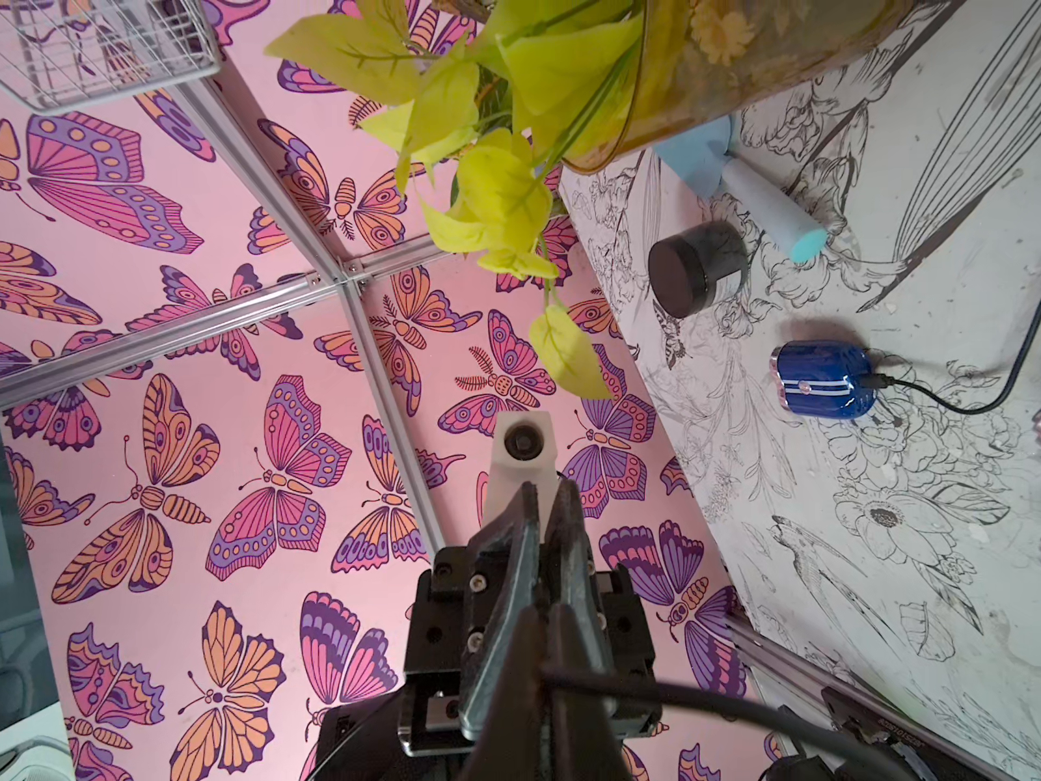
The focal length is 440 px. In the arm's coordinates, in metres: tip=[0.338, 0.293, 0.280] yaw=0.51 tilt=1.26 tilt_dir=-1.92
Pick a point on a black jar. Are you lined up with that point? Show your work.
Black jar: pixel (693, 270)
Spot straight below the gripper: right of the picture
Error right in the picture ≈ -0.175 m
Error up in the picture ≈ -0.192 m
Picture right, in the arm's axes = (cos(yaw), sin(yaw)) = (cos(0.51), sin(0.51)) = (0.873, 0.488)
Picture up, in the arm's axes = (-sin(yaw), cos(yaw)) = (-0.488, 0.873)
Move = error right * picture right + error up * picture up = -0.175 * (0.873, 0.488) + (-0.192) * (-0.488, 0.873) = (-0.059, -0.253) m
Target = tip + move = (0.338, 0.293) + (-0.059, -0.253) = (0.279, 0.040) m
Distance to move = sqrt((-0.059)^2 + (-0.253)^2) = 0.260 m
Lined up (within 0.02 m)? 0.260 >= 0.02, so no
